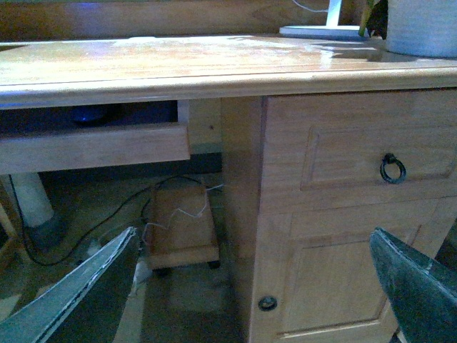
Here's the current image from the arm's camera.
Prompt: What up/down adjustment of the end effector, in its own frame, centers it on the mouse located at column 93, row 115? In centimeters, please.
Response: Down: 4 centimeters.

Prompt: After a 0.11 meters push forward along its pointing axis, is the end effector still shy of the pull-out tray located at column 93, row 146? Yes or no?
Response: Yes.

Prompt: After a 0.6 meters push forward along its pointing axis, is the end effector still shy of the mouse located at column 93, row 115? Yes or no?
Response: No.

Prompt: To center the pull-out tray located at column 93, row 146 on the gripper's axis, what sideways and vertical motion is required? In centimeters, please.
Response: Left: 17 centimeters; down: 7 centimeters.

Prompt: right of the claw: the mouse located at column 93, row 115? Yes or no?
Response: No.

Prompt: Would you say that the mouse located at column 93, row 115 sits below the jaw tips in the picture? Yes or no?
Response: No.

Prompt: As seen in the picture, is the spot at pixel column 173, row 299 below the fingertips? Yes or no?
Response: Yes.

